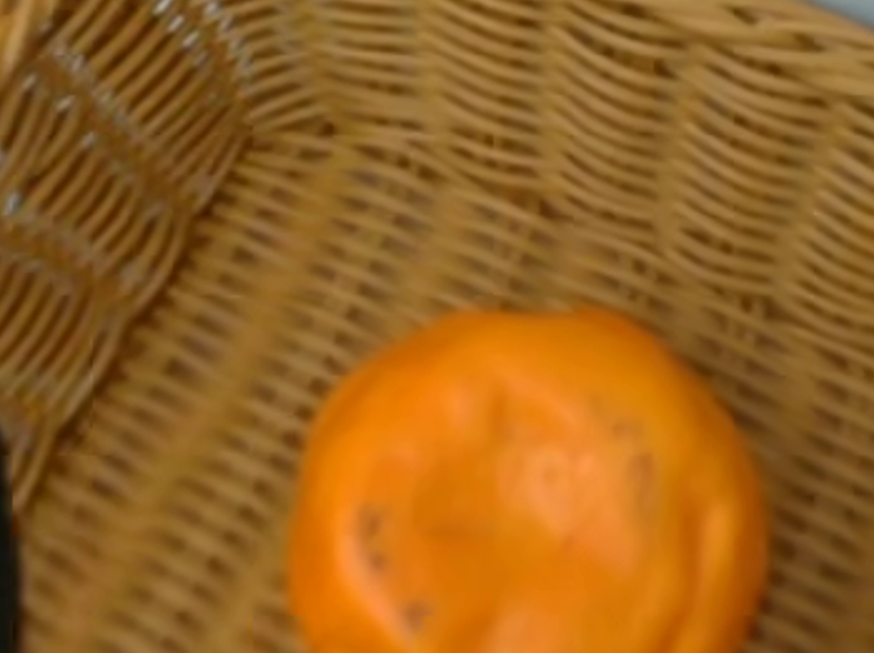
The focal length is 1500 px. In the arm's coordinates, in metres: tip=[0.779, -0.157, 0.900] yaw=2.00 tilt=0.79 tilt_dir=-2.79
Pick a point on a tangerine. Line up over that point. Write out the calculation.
Tangerine: pixel (524, 506)
Where the gripper would land: (553, 597)
Offset right in the image ≈ -0.004 m
Offset up in the image ≈ 0.012 m
Image right, in the arm's axes = (cos(yaw), sin(yaw)) = (cos(2.00), sin(2.00)) = (-0.416, 0.909)
Image up, in the arm's axes = (-sin(yaw), cos(yaw)) = (-0.909, -0.416)
Move = offset right · image right + offset up · image up = -0.004 · (-0.416, 0.909) + 0.012 · (-0.909, -0.416) = (-0.009, -0.009) m
Target = tip + move = (0.779, -0.157) + (-0.009, -0.009) = (0.770, -0.166) m
Distance to move = √((-0.009)² + (-0.009)²) = 0.013 m
Lined up before moving (within 0.02 m)? 0.013 < 0.02, so yes
